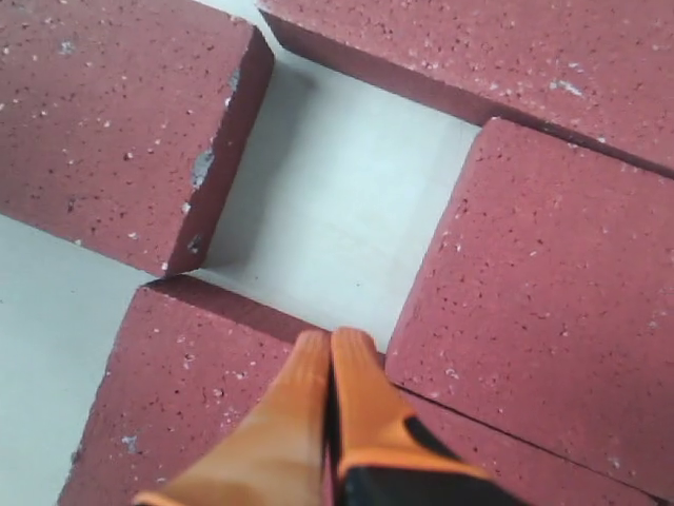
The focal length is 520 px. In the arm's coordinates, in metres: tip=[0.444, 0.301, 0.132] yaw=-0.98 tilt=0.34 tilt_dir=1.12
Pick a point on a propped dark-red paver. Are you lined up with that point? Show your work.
Propped dark-red paver: pixel (200, 350)
Where the gripper would land: (381, 275)
Offset right in the image ~ -0.076 m
Offset up in the image ~ -0.029 m
Image right, in the arm's axes = (cos(yaw), sin(yaw)) = (cos(-0.98), sin(-0.98)) = (0.557, -0.830)
Image up, in the arm's axes = (-sin(yaw), cos(yaw)) = (0.830, 0.557)
Move = offset right * image right + offset up * image up = -0.076 * (0.557, -0.830) + (-0.029) * (0.830, 0.557) = (-0.066, 0.047) m
Target = tip + move = (0.444, 0.301) + (-0.066, 0.047) = (0.378, 0.348) m
Length of the move = sqrt((-0.066)**2 + 0.047**2) = 0.081 m
Lined up (within 0.02 m)? 0.081 >= 0.02, so no
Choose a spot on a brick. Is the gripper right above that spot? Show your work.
Brick: pixel (534, 329)
Where the gripper would land: (381, 275)
Offset right in the image ~ 0.066 m
Offset up in the image ~ -0.013 m
Image right, in the arm's axes = (cos(yaw), sin(yaw)) = (cos(-0.98), sin(-0.98)) = (0.557, -0.830)
Image up, in the arm's axes = (-sin(yaw), cos(yaw)) = (0.830, 0.557)
Move = offset right * image right + offset up * image up = 0.066 * (0.557, -0.830) + (-0.013) * (0.830, 0.557) = (0.026, -0.062) m
Target = tip + move = (0.444, 0.301) + (0.026, -0.062) = (0.470, 0.239) m
Length of the move = sqrt(0.026**2 + (-0.062)**2) = 0.067 m
Lined up (within 0.02 m)? 0.067 >= 0.02, so no
